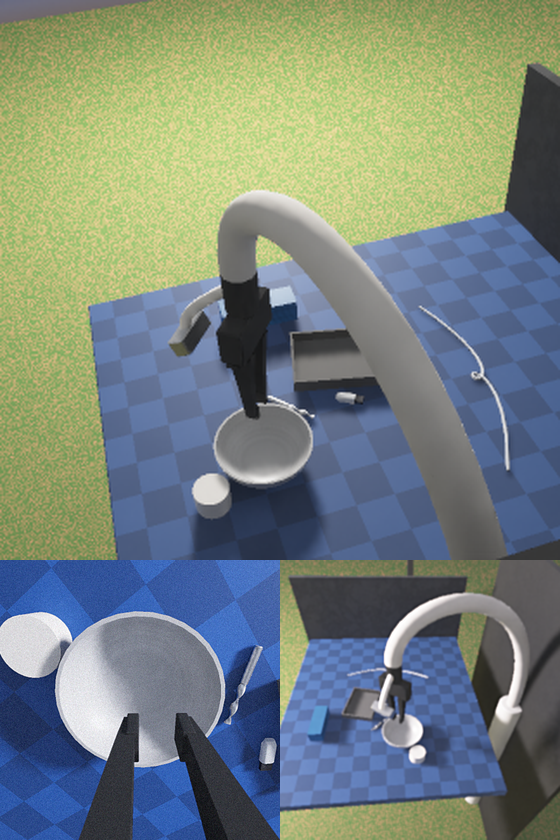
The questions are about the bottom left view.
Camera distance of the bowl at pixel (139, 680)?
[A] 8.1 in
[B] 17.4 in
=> [A] 8.1 in
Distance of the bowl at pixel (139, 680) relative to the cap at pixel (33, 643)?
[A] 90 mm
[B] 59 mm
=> [A] 90 mm
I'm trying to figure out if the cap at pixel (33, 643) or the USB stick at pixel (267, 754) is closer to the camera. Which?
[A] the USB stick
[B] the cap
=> [B] the cap
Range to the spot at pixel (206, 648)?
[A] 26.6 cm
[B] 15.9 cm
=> [B] 15.9 cm
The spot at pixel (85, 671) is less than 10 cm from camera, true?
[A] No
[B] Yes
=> [A] No
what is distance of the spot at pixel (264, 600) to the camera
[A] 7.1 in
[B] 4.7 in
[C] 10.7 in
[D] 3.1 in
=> [A] 7.1 in
